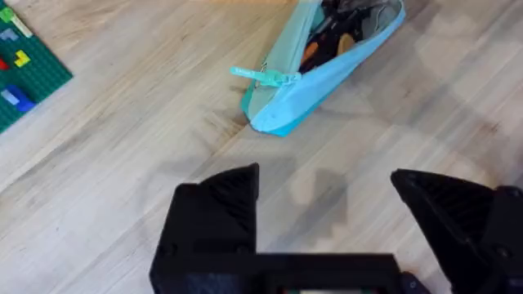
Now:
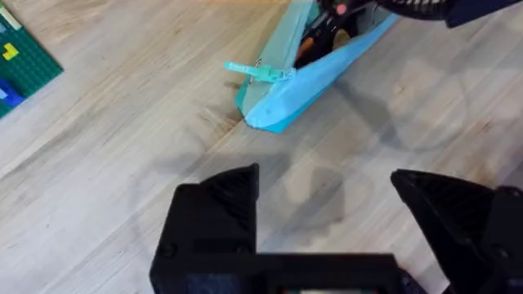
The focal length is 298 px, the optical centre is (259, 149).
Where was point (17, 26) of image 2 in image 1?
[29, 34]
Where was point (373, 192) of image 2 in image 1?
[379, 195]
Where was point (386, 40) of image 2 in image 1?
[391, 43]
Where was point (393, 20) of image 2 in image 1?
[398, 24]
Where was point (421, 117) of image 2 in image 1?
[427, 119]
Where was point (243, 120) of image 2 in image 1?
[248, 124]
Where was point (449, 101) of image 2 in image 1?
[455, 104]
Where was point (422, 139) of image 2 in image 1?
[429, 142]
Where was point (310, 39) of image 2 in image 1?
[315, 44]
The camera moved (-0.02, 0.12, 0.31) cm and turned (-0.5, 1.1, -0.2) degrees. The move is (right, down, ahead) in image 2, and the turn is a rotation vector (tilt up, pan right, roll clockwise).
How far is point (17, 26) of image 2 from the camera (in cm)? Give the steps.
Same point in image 1: (29, 34)
Lens distortion: small
Without the rotation = (29, 34) rotated by (0.5, -1.1, 0.2) degrees = (19, 28)
Disparity in x = 19 - 17 = 2 px, too small to triangulate
Estimated depth ~ 37.1 cm
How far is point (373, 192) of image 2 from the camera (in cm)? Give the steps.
Same point in image 1: (379, 195)
Lens distortion: small
Without the rotation = (379, 195) rotated by (0.5, -1.1, 0.2) degrees = (372, 192)
Disparity in x = 372 - 373 = -1 px, too small to triangulate
Estimated depth ~ 41.1 cm
